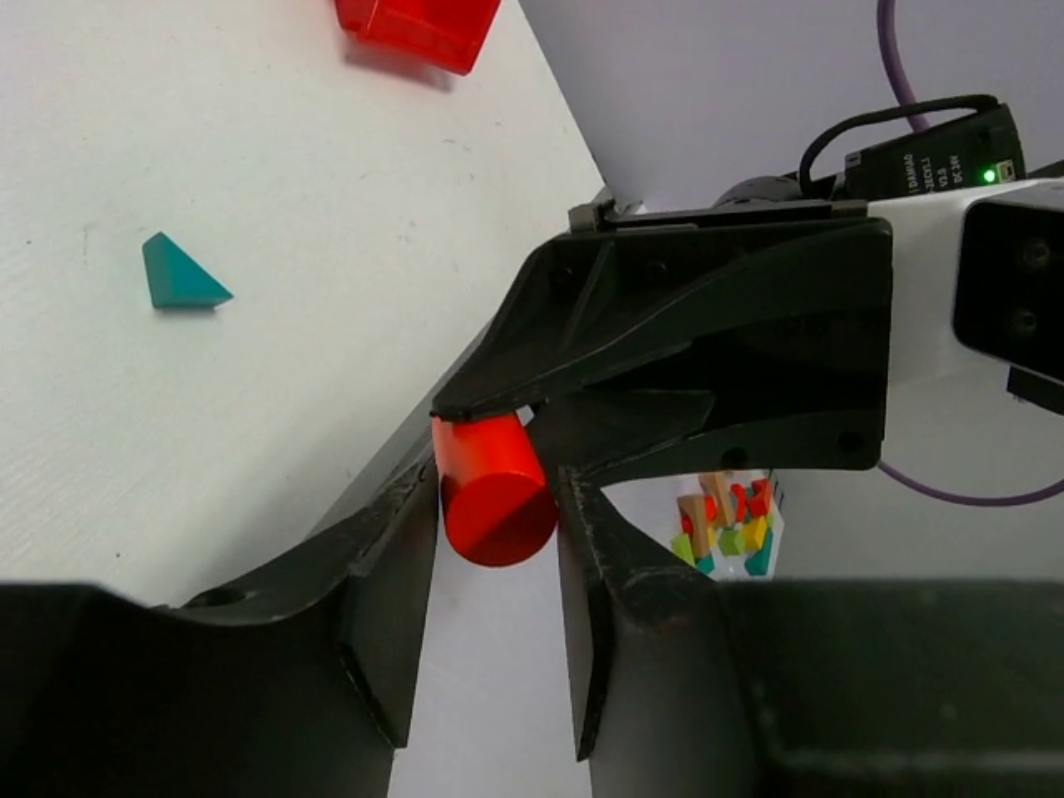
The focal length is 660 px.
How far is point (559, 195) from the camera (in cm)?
70.1
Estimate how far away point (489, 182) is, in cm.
60.7
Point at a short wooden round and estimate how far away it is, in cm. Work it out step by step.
Pixel: (494, 494)
Edge pixels: (442, 495), (546, 481)
Size in pixels = sqrt((546 - 442)^2 + (495 - 481)^2) = 105 px
Real size ≈ 2.2 cm
Distance from the camera = focal length * real size / size in pixels = 660 * 2.2 / 105 = 13.8 cm
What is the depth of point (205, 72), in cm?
40.0
